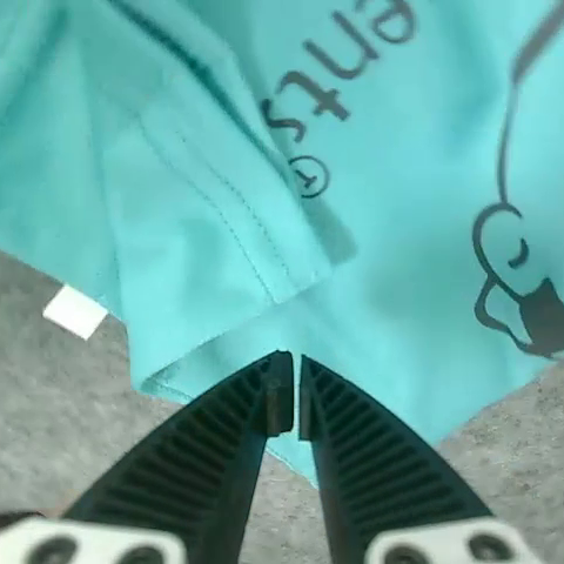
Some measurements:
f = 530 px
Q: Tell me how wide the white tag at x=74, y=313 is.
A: Roughly 1.8 cm.
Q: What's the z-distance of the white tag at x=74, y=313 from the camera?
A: Roughly 19.0 cm.
